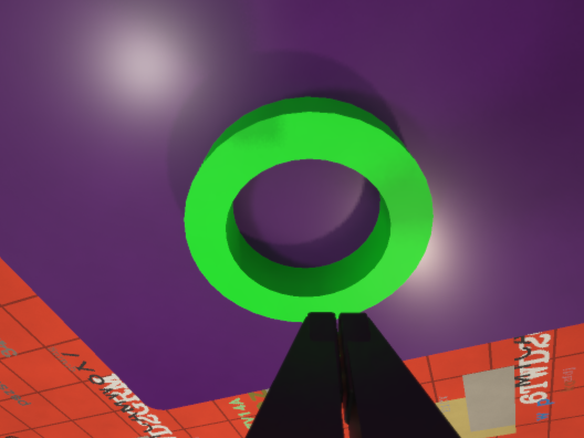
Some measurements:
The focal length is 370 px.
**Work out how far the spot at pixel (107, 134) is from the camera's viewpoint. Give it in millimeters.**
169

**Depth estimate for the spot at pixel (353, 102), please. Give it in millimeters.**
162

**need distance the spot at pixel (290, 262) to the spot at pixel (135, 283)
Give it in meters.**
0.094

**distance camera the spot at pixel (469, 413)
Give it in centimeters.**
28.5

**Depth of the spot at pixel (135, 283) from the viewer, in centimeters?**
21.6

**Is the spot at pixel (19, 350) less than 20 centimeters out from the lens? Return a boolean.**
False

